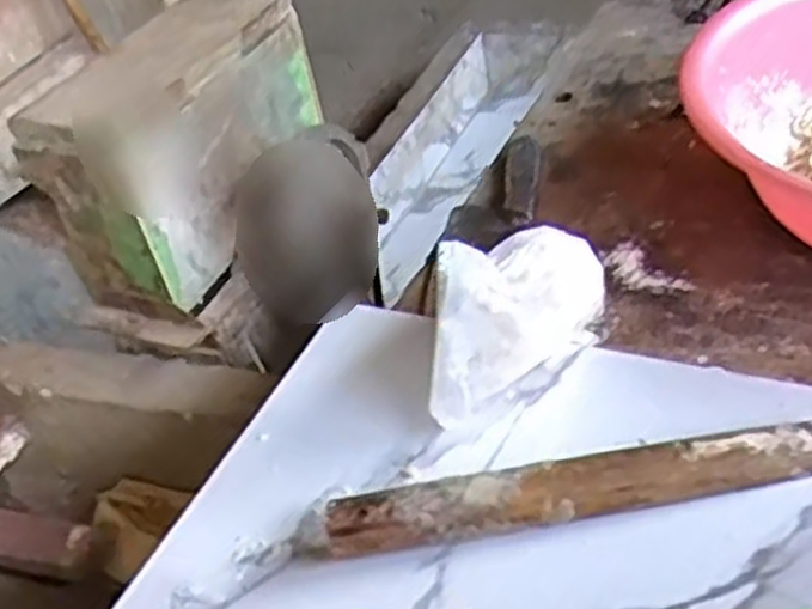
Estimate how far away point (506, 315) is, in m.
0.618
